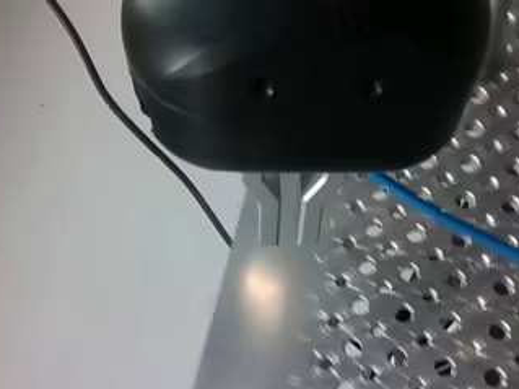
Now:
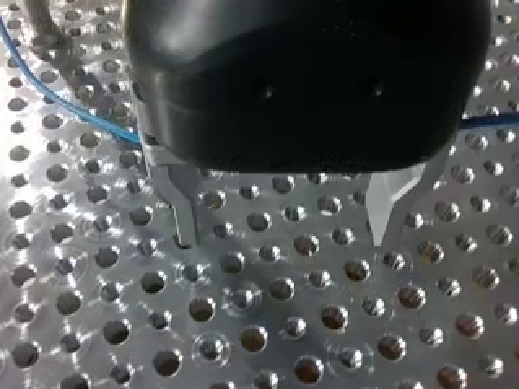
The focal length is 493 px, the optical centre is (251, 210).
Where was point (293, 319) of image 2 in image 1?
out of view
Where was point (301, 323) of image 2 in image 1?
out of view
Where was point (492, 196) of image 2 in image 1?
out of view
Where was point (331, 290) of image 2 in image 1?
out of view
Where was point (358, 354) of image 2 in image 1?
out of view
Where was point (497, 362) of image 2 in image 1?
out of view
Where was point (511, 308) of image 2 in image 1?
out of view
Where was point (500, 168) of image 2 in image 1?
out of view
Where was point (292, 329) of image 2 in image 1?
out of view
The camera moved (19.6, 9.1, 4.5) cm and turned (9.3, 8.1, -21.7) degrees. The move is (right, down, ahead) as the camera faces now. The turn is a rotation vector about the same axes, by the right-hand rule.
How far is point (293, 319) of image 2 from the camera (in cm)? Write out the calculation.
In image 1: out of view, so can't triangulate
Depth ≈ 16.7 cm
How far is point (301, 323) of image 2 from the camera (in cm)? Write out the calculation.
In image 1: out of view, so can't triangulate
Depth ≈ 16.6 cm
